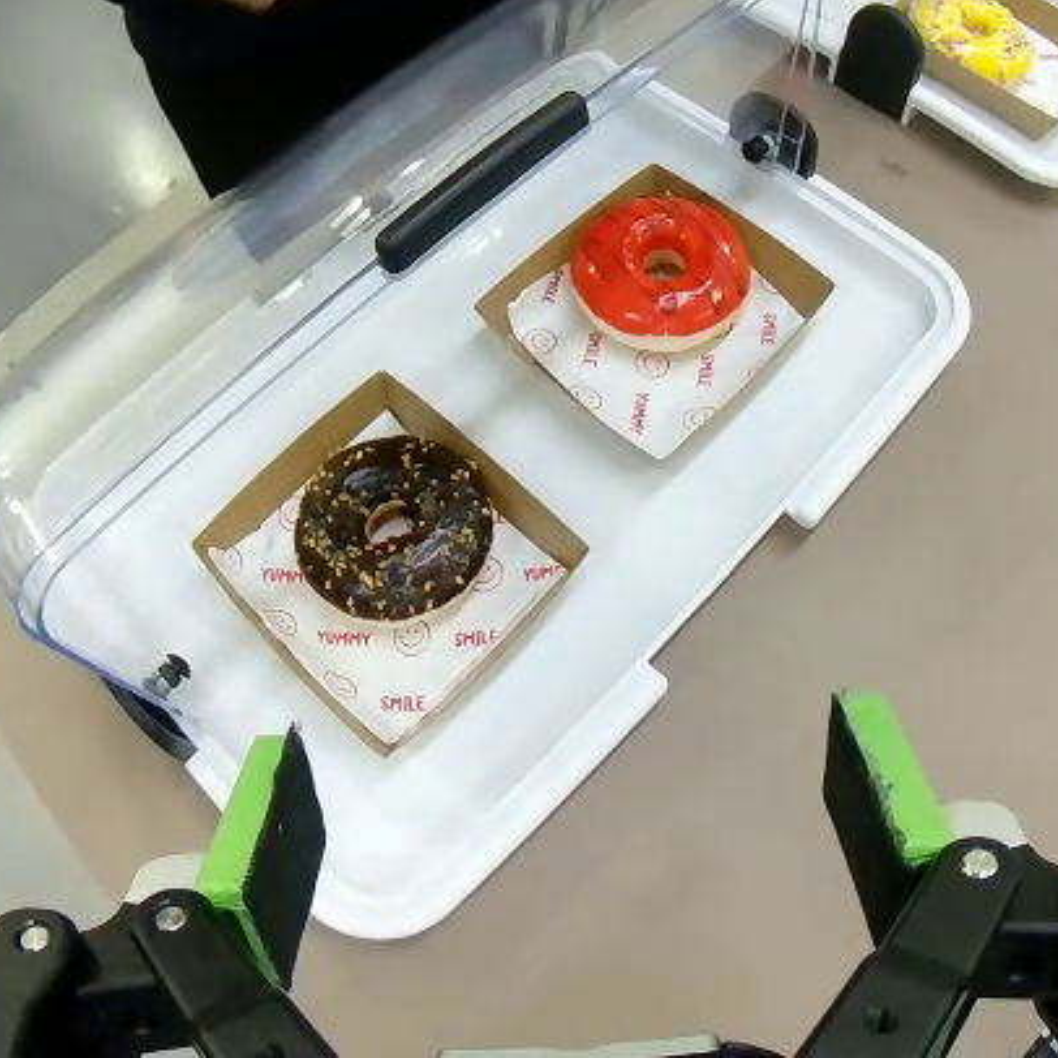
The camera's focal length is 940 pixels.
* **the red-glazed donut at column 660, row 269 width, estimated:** 3.6 inches.
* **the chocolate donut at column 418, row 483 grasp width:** 3.6 inches.
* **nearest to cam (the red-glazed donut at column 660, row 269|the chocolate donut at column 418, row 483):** The chocolate donut.
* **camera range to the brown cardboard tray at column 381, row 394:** 18.4 inches.
